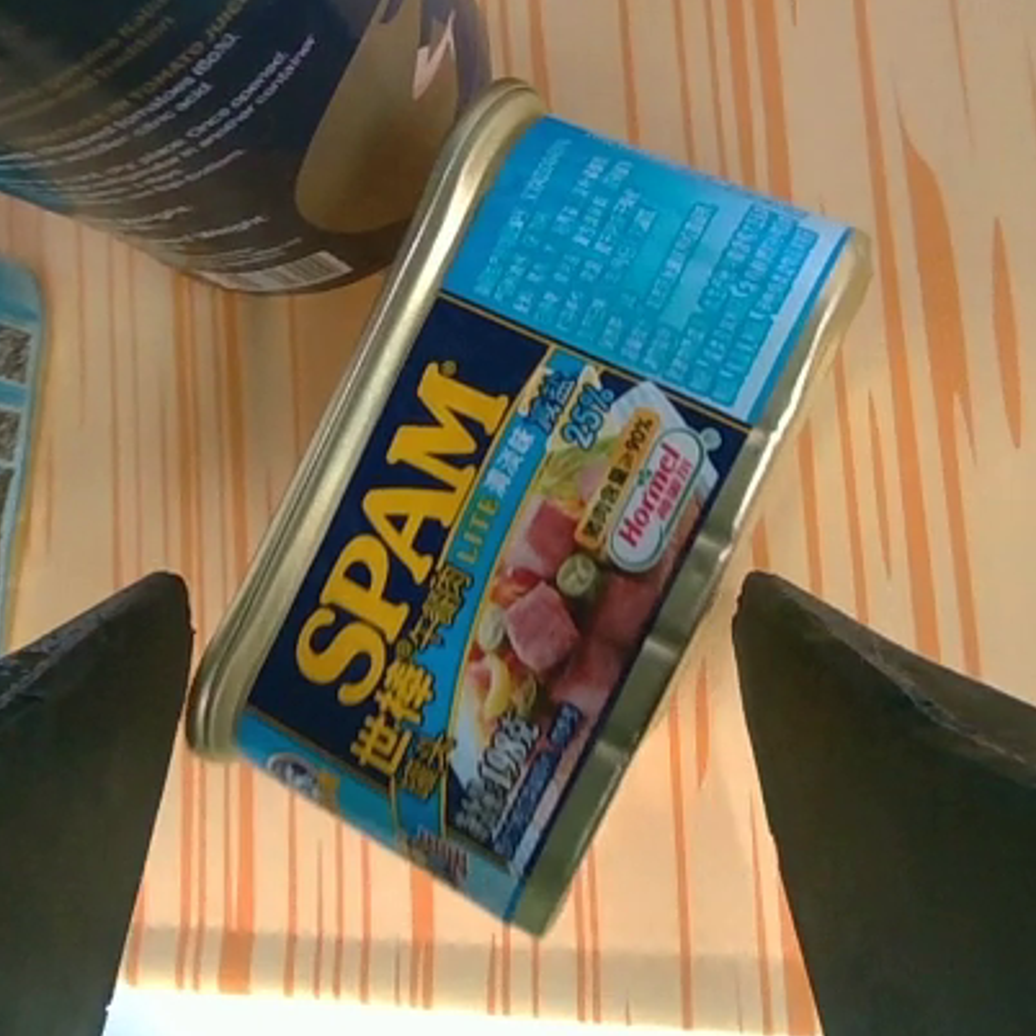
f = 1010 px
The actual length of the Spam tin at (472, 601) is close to 8.7 centimeters.
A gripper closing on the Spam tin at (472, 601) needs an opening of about 5.0 centimeters.
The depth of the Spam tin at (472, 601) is 11.7 centimeters.
